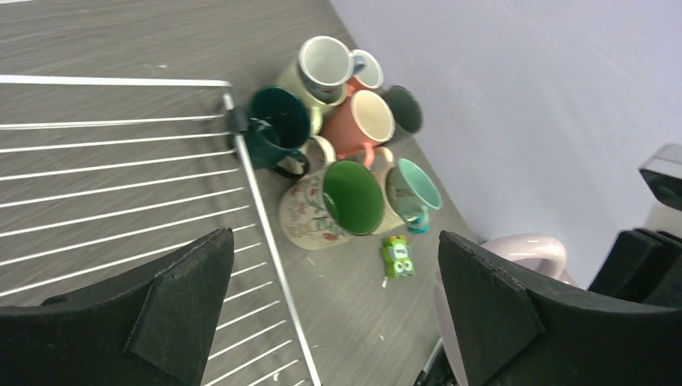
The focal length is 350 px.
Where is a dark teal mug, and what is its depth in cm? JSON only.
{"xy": [277, 134], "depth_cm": 50.3}
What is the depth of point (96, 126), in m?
0.384
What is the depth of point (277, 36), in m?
0.588
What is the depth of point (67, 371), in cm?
6.2
